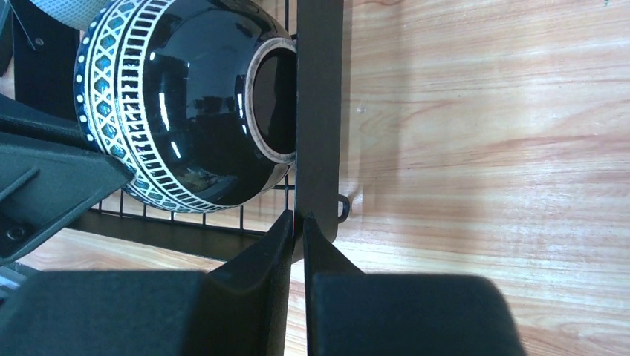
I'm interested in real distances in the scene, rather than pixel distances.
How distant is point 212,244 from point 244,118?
121 millimetres

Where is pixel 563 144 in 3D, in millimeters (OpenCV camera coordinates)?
(119, -15, 150)

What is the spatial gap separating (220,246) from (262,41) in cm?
13.5

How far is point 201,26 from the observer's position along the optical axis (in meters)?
0.115

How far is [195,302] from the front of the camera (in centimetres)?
3.3

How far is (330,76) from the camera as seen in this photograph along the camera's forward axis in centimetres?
15.6

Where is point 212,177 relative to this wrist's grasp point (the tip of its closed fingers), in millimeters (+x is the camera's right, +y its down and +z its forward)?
(-33, -19, -24)

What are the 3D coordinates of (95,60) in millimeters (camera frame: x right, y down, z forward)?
(-77, -41, 112)

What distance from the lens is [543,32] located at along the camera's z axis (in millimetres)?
152

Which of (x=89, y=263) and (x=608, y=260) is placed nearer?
(x=608, y=260)

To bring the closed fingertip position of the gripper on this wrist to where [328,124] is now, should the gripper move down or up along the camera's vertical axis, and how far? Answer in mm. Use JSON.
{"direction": "up", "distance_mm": 45}

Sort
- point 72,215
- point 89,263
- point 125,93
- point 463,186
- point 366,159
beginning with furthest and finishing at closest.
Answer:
point 89,263
point 366,159
point 463,186
point 72,215
point 125,93

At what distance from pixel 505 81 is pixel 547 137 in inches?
1.34

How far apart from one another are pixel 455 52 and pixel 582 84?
2.35 inches

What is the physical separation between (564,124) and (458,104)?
48mm

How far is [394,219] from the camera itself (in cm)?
19.1

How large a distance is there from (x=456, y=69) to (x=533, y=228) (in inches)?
3.58

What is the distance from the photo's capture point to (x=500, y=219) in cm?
16.5

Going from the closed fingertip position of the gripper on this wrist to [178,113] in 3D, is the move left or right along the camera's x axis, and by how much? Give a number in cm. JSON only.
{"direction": "left", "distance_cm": 4.2}

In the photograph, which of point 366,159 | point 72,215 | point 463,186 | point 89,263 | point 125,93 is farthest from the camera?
point 89,263

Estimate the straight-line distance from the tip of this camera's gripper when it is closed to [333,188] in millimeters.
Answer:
27

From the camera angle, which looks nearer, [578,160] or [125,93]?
[125,93]

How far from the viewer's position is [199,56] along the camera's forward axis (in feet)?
0.373

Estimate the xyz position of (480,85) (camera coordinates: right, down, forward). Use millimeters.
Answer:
(88, -48, 166)

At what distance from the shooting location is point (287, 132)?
137mm

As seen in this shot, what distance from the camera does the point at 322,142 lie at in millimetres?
149

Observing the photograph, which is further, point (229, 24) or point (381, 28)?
point (381, 28)
